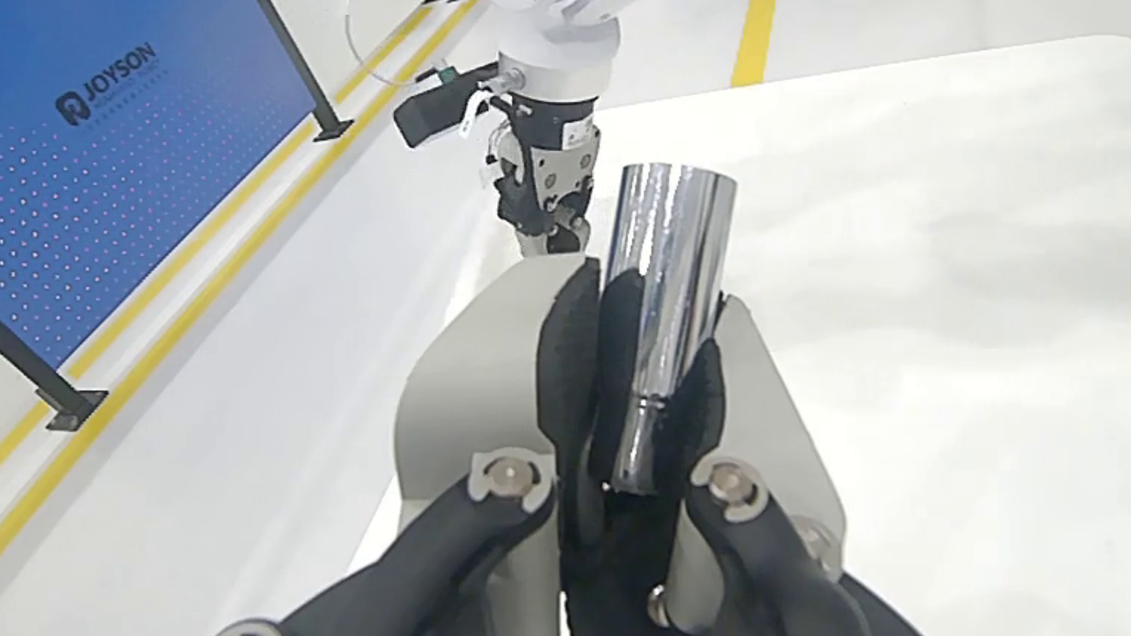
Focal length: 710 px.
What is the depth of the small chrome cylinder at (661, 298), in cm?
10.9
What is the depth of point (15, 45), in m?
1.84
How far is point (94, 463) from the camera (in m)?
1.77
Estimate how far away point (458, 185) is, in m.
2.23
